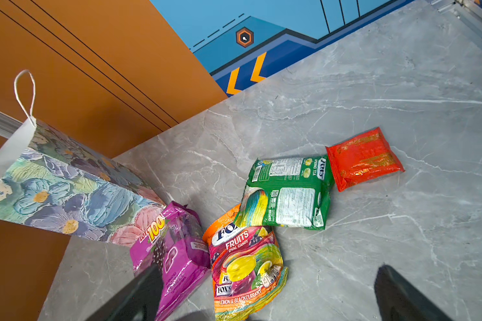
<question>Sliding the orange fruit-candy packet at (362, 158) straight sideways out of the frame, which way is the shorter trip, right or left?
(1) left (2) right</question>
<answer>2</answer>
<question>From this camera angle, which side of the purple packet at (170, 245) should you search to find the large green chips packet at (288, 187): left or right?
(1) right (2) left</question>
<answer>1</answer>
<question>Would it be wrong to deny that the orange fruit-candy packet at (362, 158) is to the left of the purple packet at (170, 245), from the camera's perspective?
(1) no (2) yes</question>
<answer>1</answer>
